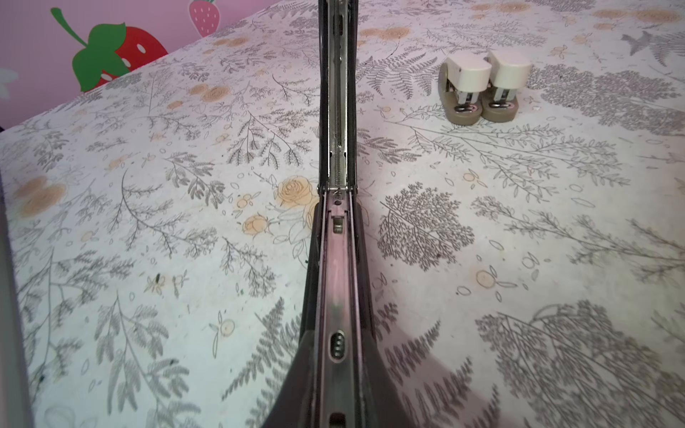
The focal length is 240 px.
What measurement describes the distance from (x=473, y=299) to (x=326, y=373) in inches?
3.56

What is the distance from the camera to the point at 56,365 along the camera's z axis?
137mm

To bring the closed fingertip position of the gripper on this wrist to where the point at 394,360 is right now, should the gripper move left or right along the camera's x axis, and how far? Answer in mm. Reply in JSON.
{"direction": "right", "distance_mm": 27}

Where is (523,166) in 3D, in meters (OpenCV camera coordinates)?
(0.132, -0.028, 0.171)

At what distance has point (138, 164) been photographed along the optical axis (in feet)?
0.807

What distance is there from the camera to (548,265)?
0.421 ft

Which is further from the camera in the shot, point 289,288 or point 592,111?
point 592,111

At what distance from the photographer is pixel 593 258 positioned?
0.127m

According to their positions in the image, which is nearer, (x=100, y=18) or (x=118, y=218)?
(x=118, y=218)

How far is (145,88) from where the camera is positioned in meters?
0.368

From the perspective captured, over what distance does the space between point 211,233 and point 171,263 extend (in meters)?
0.031

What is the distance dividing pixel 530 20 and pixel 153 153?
18.93 inches

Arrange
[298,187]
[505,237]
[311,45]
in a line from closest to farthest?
[505,237], [298,187], [311,45]

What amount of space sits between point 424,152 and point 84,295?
0.262 metres

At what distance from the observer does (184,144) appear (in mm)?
255

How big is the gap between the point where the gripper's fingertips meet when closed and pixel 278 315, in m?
0.052

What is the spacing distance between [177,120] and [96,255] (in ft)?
0.567

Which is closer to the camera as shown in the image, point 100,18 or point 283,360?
point 283,360

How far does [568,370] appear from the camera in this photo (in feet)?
0.335

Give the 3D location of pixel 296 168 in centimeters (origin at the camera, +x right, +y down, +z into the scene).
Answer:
(-3.6, -3.1, 20.6)

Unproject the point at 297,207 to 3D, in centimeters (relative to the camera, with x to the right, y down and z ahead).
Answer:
(-3.1, 0.0, 18.0)

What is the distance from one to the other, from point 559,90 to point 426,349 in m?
0.248

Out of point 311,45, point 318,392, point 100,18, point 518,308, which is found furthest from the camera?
point 100,18

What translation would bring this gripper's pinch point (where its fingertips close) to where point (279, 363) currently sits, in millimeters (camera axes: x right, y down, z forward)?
(-28, 23, 26)

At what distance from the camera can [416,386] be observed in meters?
0.107

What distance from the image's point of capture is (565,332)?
0.110m

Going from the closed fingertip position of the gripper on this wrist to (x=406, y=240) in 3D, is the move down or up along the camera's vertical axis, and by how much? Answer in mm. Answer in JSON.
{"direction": "up", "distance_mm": 31}
